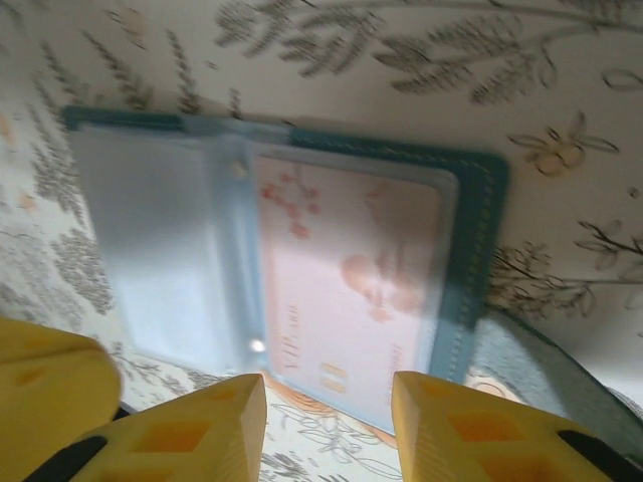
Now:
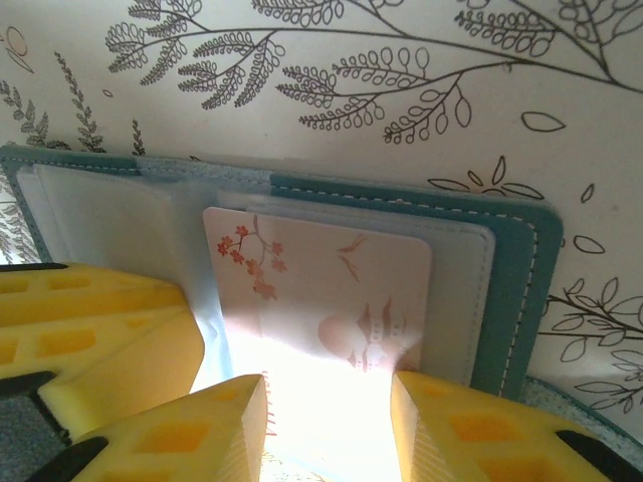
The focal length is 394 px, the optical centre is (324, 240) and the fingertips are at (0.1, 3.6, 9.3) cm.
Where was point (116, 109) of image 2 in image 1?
[217, 80]
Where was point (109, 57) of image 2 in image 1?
[217, 33]
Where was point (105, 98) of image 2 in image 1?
[210, 70]
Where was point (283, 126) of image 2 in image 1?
[374, 90]
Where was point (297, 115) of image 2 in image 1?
[390, 81]
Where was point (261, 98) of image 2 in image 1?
[358, 66]
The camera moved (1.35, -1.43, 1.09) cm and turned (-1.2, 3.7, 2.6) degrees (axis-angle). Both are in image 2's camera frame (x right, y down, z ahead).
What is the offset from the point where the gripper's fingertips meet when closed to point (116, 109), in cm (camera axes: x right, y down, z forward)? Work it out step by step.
Match in image 1: (217, 80)
Lens distortion: small
Corrected for the turn = (217, 80) rotated by (1.2, -3.7, -2.6) degrees = (180, 73)
Parallax in x = 180 - 116 = 64 px
Pixels from centre = 180 - 324 = -144 px
Depth = (focal length * move right - pixels from centre * move ahead) / parallax = (394 * 1.35 - (-144) * 1.09) / 64 = (531.9 - (-156.96)) / 64 = 688.86 / 64 = 10.8 cm
Right of the camera = (x - centre x) * depth / focal length = (116 - 324) * 10.8 / 394 = -5.7 cm
Down from the camera = (y - centre y) * depth / focal length = (109 - 240) * 10.8 / 394 = -3.6 cm
From the fingertips = (right, down, depth) - fingertips = (-5.7, -3.6, 10.8) - (0.1, 3.6, 9.3) = (-5.8, -7.2, 1.5) cm
Between the fingers? no
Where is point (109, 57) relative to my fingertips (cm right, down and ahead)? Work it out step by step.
Match in image 1: (217, 33)
Lens distortion: small
Corrected for the turn = (217, 33) rotated by (1.2, -3.7, -2.6) degrees = (178, 24)
Parallax in x = 178 - 109 = 69 px
Pixels from centre = 178 - 324 = -146 px
Depth = (focal length * move right - pixels from centre * move ahead) / parallax = (394 * 1.35 - (-146) * 1.09) / 69 = (531.9 - (-159.14)) / 69 = 691.04 / 69 = 10.0 cm
Right of the camera ~ -5.6 cm
Down from the camera ~ -4.7 cm
From the fingertips = (right, down, depth) - fingertips = (-5.6, -4.7, 10.0) - (0.1, 3.6, 9.3) = (-5.7, -8.3, 0.7) cm
Between the fingers? no
